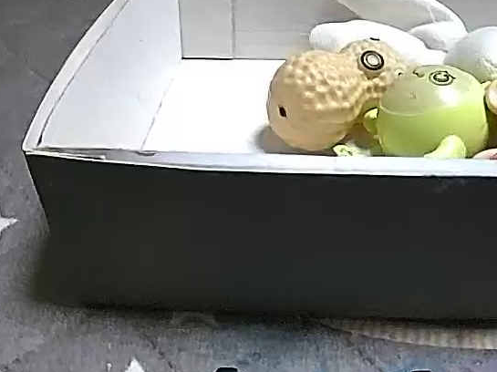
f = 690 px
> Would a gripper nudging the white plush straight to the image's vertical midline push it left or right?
left
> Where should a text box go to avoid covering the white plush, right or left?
left
